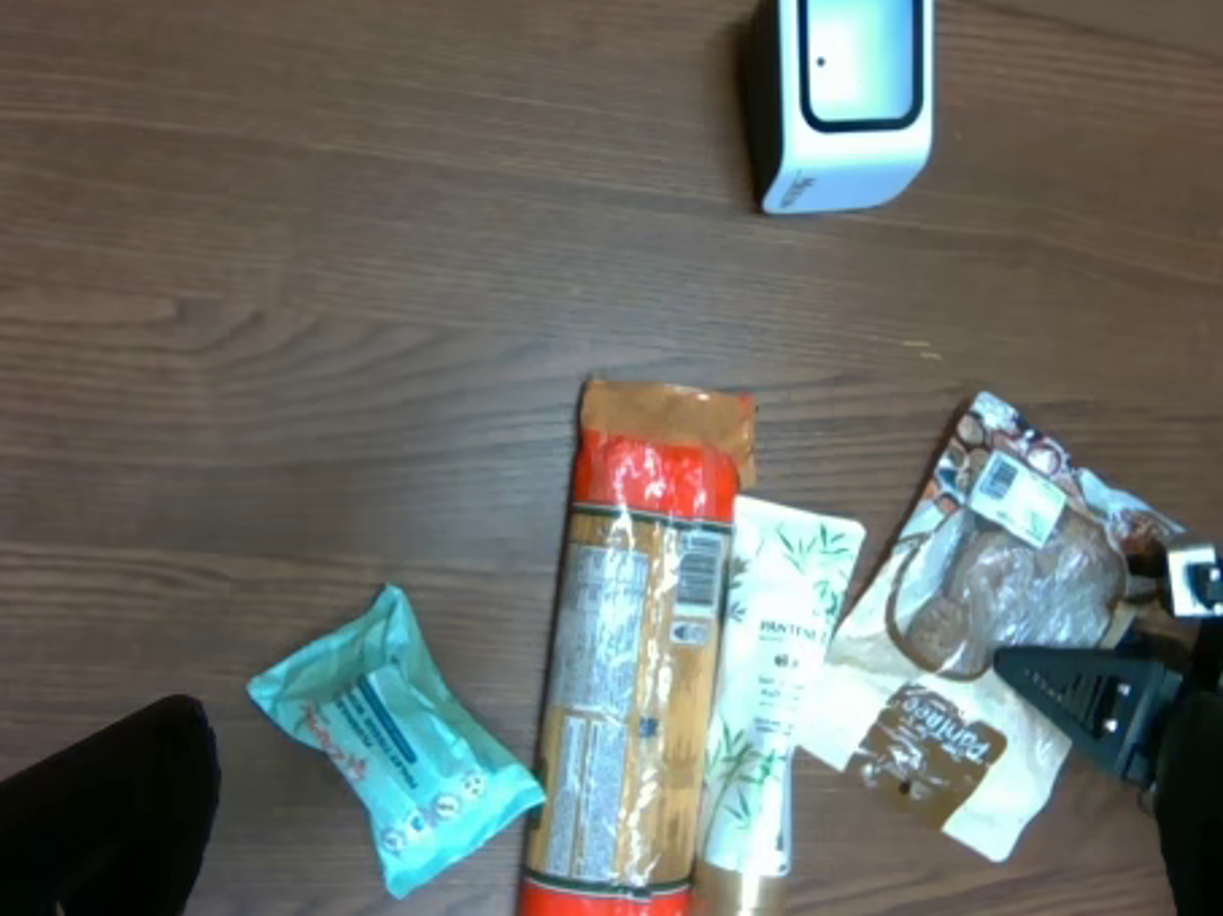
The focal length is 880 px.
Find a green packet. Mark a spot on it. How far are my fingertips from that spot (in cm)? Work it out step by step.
Where the fingertips would meet: at (657, 748), depth ≈ 9.5 cm
Green packet: at (357, 701), depth ≈ 40.3 cm
Ahead = object depth - fingertip depth = 40.3 - 9.5 = 30.8 cm
Right of the fingertips ≈ -14.2 cm
Down from the fingertips ≈ 8.8 cm
Straight-line distance = √(ahead² + right² + down²) = √(30.8² + (-14.2)² + 8.8²) = 35.0 cm
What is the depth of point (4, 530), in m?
0.41
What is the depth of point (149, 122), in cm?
44.4
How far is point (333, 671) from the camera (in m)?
0.42
